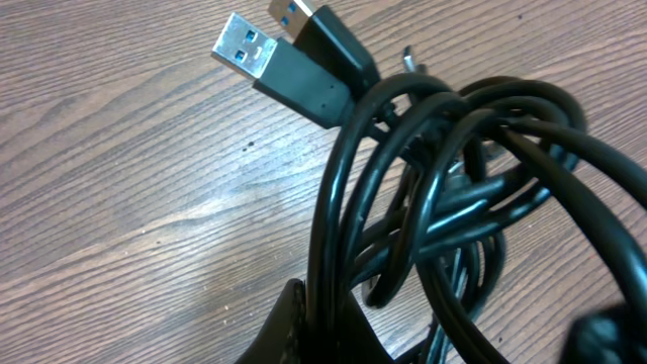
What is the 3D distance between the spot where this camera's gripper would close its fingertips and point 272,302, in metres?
0.184

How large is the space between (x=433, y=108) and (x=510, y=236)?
27.6cm

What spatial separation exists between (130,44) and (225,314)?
9.39 inches

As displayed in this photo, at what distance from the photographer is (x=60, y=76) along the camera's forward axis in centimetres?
26.3

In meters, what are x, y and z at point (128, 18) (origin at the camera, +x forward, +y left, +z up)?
(0.281, 0.169, 0.141)

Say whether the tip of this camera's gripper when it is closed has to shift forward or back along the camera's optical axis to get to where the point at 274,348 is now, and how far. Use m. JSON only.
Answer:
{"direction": "back", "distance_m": 0.037}

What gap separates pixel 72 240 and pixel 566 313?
0.431m

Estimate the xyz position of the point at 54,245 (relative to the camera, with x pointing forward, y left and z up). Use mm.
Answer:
(242, 202, -47)

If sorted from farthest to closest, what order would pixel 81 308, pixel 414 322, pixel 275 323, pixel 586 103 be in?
pixel 586 103, pixel 414 322, pixel 81 308, pixel 275 323

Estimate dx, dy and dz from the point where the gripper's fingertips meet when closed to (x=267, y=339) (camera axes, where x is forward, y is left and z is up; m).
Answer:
(-0.034, 0.010, 0.004)

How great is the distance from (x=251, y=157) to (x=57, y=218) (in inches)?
5.98

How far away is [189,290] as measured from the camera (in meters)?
0.254

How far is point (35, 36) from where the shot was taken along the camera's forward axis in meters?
0.265

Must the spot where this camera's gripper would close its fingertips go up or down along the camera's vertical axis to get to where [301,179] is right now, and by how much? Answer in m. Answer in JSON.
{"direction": "up", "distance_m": 0.036}

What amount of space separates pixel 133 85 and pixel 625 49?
0.522 m

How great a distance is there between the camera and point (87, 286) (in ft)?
0.793

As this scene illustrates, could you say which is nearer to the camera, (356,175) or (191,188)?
(191,188)

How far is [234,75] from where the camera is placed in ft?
0.946

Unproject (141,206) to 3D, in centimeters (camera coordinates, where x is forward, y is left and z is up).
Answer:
(25.8, 14.5, -1.9)

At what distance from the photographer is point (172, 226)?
0.259 m

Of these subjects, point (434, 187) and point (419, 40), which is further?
point (419, 40)

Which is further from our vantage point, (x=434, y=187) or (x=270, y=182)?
(x=270, y=182)

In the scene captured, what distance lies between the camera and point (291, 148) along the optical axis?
0.942 ft

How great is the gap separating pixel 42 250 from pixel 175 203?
0.097m

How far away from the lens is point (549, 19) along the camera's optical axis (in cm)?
36.4

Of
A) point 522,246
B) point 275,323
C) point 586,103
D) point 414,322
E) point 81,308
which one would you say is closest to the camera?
point 275,323

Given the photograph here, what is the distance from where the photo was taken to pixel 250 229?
270mm
